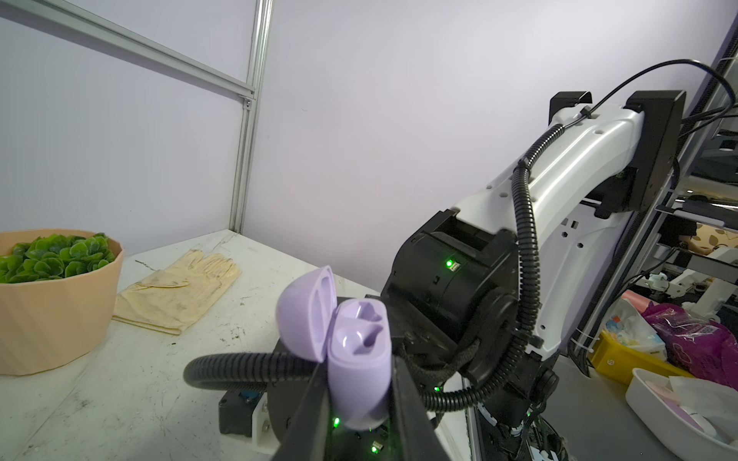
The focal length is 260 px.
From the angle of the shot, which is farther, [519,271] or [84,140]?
[84,140]

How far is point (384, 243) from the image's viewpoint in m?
0.748

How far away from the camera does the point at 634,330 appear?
23.73 inches

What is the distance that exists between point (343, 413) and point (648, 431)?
74.6 cm

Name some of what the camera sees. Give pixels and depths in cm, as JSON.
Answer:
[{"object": "lilac case", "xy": [361, 347], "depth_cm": 8.1}, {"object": "table", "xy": [120, 391], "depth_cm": 30.7}]

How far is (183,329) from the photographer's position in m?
0.403

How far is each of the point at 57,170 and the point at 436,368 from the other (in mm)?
628

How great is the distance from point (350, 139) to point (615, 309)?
786mm

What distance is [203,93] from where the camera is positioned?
624mm

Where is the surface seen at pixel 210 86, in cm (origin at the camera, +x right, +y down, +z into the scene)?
(-37.1, -32.1, 63.6)

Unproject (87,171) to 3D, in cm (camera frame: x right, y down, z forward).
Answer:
(-48.7, -9.2, 45.9)

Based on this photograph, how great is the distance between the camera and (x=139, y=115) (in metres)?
0.511

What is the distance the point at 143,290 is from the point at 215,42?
1.756 feet

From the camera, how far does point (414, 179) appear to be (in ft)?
2.266

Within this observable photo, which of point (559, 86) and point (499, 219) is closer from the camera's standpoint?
point (499, 219)

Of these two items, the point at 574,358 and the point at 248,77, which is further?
the point at 248,77

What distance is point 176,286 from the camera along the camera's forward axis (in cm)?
48.8

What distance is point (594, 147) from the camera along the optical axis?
20.6 centimetres
